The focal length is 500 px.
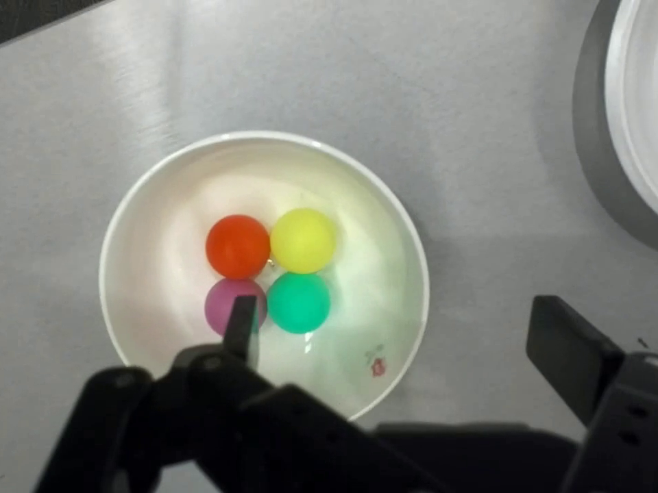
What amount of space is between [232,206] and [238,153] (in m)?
0.047

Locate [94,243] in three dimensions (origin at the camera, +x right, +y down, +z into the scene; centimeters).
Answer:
(-16.1, -0.2, 33.6)

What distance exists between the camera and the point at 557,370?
0.146 m

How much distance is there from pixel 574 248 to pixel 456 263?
76 millimetres

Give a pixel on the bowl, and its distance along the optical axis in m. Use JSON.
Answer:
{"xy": [378, 267], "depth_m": 0.318}

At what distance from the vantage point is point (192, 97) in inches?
12.14

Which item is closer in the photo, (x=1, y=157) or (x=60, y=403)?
(x=1, y=157)

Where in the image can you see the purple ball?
(222, 301)

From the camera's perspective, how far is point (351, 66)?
0.996ft

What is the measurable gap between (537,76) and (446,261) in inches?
4.89

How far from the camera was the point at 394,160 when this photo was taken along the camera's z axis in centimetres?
32.0

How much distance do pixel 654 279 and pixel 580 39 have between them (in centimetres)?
16.4

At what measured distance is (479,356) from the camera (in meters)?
0.362

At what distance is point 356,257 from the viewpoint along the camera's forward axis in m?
0.323

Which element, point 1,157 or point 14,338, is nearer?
point 1,157

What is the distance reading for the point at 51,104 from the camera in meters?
0.309

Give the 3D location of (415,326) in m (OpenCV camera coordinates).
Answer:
(0.048, 0.046, 0.288)

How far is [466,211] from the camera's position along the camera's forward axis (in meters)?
0.330

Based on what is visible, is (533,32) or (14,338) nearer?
(533,32)
